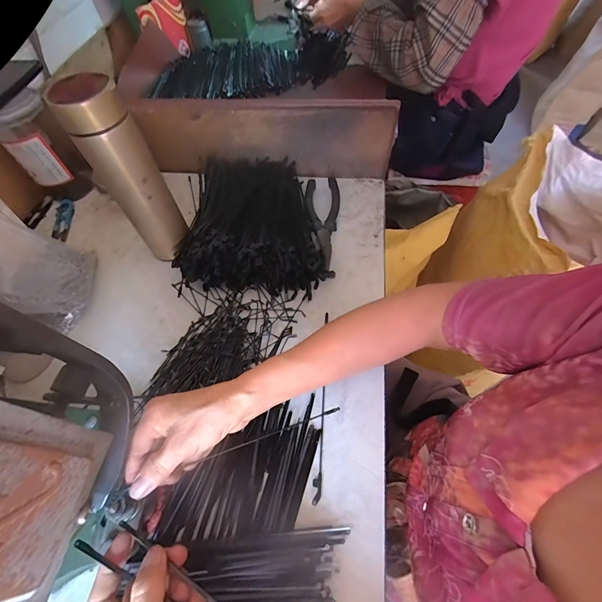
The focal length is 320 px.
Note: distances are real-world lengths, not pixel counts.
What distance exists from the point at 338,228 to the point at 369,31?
1.531 feet

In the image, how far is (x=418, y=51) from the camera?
1.916 feet

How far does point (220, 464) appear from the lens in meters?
0.323

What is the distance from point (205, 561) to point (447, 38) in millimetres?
811

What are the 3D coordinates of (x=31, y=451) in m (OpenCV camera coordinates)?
(-0.126, 0.070, 0.150)

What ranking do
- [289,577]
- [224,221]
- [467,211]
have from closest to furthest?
[289,577], [224,221], [467,211]

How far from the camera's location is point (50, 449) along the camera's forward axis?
0.161 metres

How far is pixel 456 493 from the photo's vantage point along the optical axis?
248 millimetres

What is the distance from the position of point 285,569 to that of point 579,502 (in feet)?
0.746

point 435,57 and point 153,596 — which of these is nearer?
point 153,596

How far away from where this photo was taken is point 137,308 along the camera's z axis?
0.434 metres

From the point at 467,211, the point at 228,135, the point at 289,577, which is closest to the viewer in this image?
the point at 289,577

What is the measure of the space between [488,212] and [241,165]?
538 mm

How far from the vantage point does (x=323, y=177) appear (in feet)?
1.763

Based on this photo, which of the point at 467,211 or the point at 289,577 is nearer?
the point at 289,577

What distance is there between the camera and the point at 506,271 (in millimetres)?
601

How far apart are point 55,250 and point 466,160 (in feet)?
3.166

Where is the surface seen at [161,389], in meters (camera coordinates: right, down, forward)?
(-0.159, 0.101, 0.366)

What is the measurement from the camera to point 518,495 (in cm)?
19.6

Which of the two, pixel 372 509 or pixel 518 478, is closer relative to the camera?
pixel 518 478

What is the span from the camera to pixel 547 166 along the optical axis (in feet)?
2.249

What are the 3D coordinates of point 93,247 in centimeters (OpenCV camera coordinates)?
(-32.2, -8.3, 49.9)

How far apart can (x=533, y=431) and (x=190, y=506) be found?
0.299 metres
